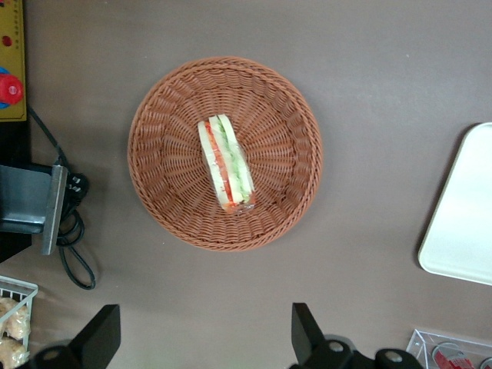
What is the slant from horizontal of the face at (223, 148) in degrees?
45

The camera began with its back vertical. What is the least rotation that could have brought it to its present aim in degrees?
76

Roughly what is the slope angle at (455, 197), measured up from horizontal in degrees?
1

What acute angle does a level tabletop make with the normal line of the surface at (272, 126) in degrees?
80

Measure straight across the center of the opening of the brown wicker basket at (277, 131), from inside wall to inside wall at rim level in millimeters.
271

